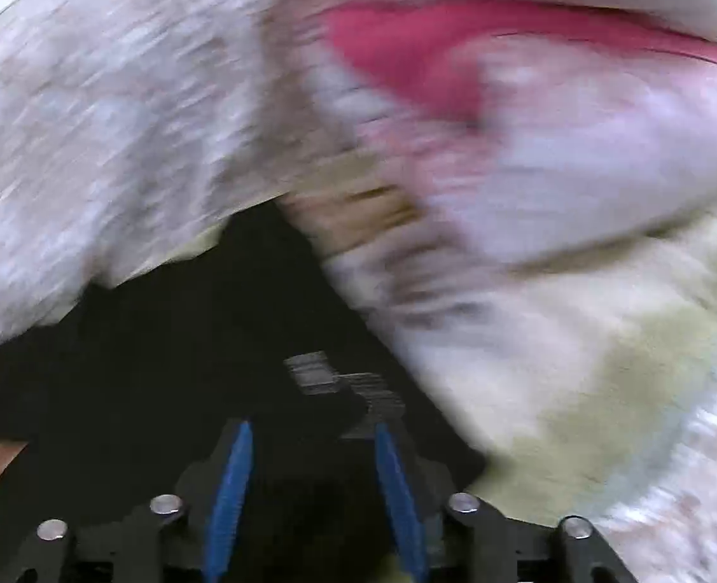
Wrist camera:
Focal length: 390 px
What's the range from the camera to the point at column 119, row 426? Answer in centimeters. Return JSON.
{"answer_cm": 23.1}

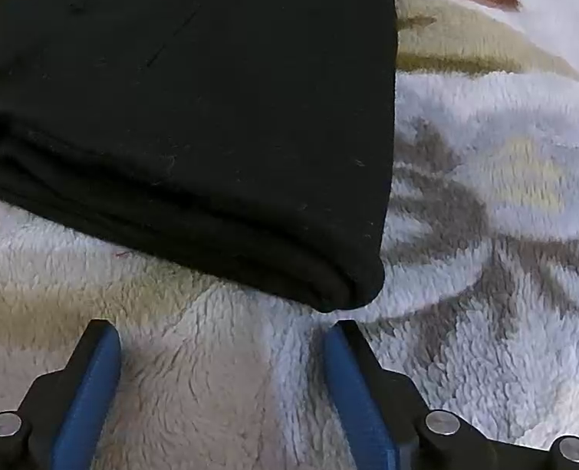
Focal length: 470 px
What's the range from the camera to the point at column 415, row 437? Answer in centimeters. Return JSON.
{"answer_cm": 7.6}

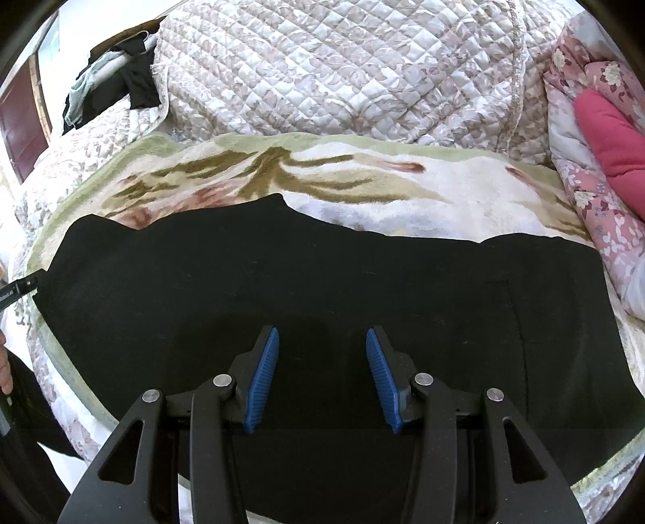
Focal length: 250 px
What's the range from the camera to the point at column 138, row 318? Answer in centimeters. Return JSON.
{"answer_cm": 14.8}

